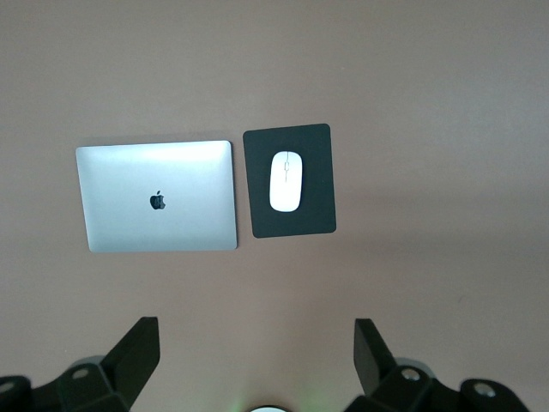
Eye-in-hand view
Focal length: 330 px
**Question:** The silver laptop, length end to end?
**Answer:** about 11.9 inches

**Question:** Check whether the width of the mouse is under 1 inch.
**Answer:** no

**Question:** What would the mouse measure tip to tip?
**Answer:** about 4.4 inches

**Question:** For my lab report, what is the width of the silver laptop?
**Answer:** about 8.2 inches

